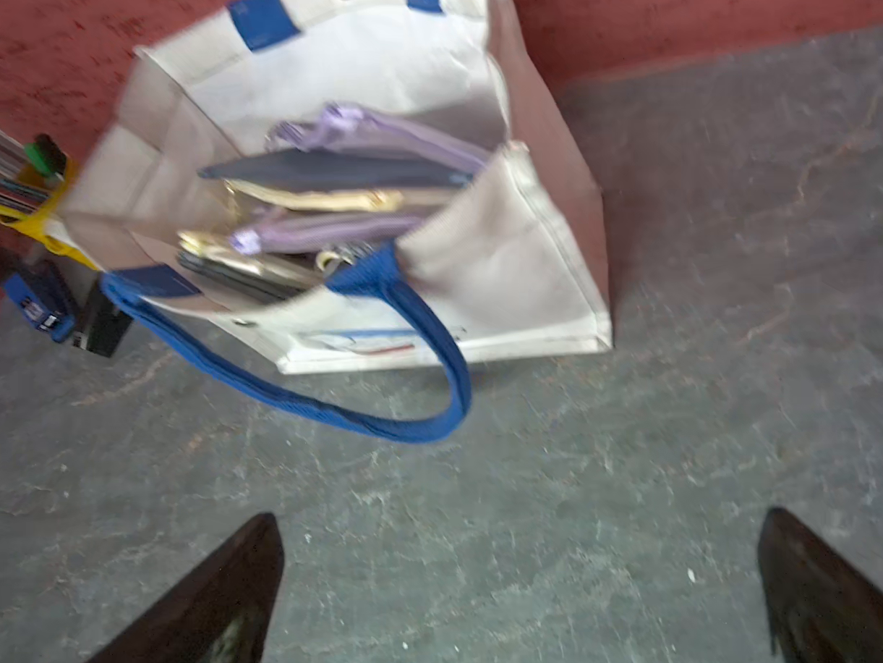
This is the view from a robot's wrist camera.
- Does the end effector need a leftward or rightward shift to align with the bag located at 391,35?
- left
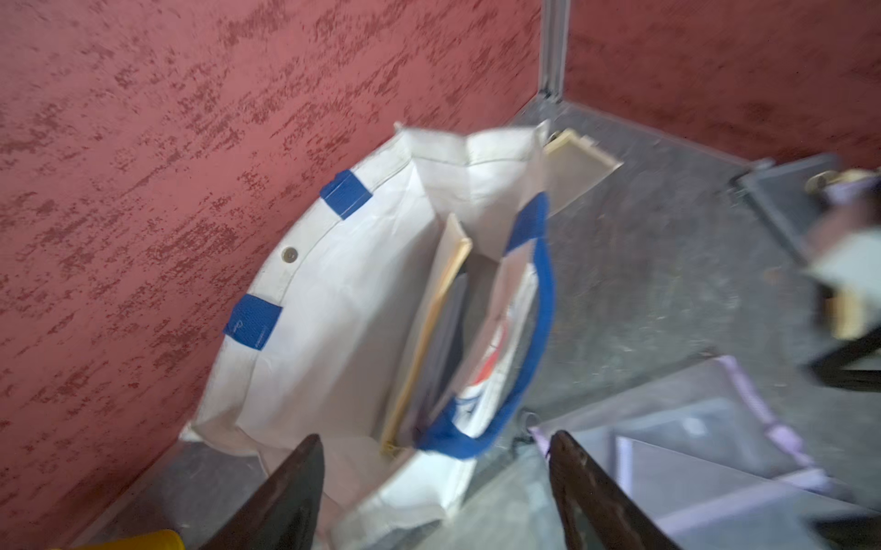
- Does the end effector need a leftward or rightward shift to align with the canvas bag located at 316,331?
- left
